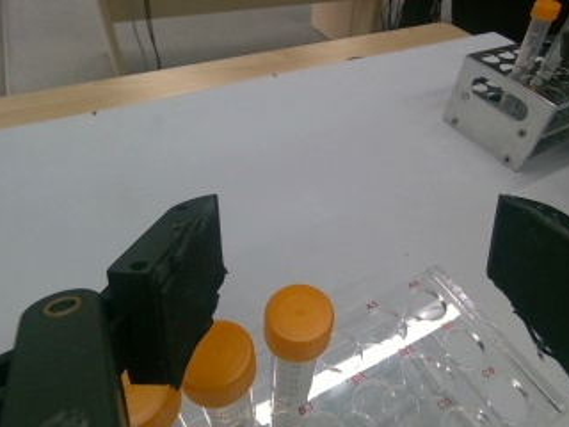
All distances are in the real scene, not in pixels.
measured distance the spot at pixel x=223, y=317 to the spot at pixel x=408, y=374 ... 12.5 centimetres
estimated 3D distance, the spot at pixel x=317, y=36 to the spot at pixel x=290, y=38 ... 16.0 centimetres
foreground pick, the spot at pixel x=191, y=20 vs the spot at pixel x=511, y=34 ... The spot at pixel x=511, y=34
camera-to-spot at pixel x=317, y=36 distance ... 219.2 centimetres
the spot at pixel x=223, y=317 camera range ... 24.1 centimetres
